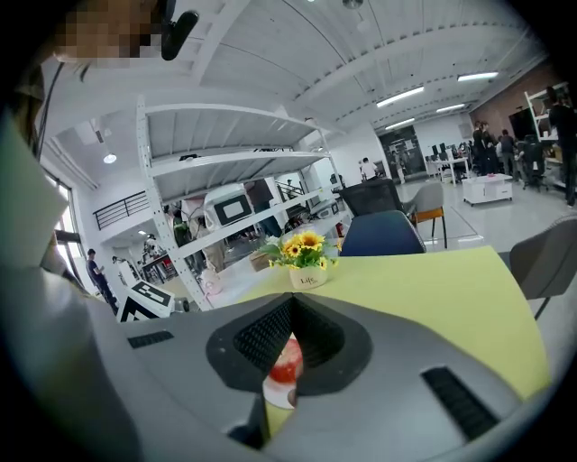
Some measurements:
measured depth of the spot at <359, 176>: 4.9 metres.
the spot at <357, 222> camera range: 0.7 metres.
the spot at <306, 172> depth: 2.1 metres.
Euclidean the spot at <306, 172>–the spot at <357, 222>: 1.6 metres.
distance the spot at <339, 234> to the spot at <397, 237>: 1.8 metres.
depth to the spot at <298, 169>: 2.0 metres.
true distance the spot at <359, 176> to the spot at <298, 169>: 4.0 metres.
the spot at <397, 237> distance from lens: 0.6 metres.
